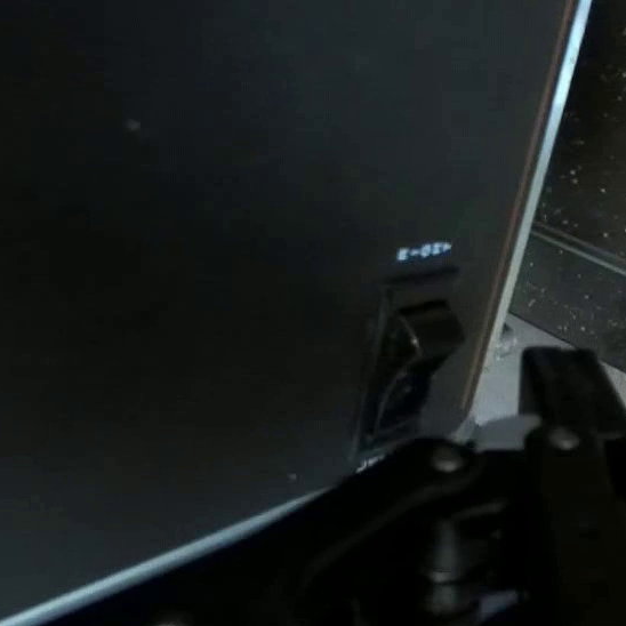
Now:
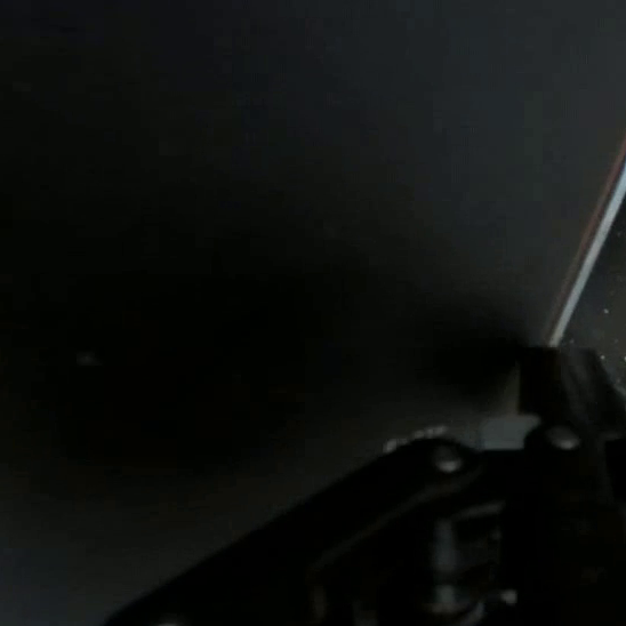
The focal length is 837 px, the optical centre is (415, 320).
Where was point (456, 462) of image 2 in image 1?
on the gripper
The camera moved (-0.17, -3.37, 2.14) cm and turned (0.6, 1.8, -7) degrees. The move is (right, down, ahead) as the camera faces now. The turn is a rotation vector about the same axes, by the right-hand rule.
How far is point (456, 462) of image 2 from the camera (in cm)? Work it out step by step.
Same point in image 1: it moves with the camera, so can't triangulate
Estimated depth ≈ 11.9 cm
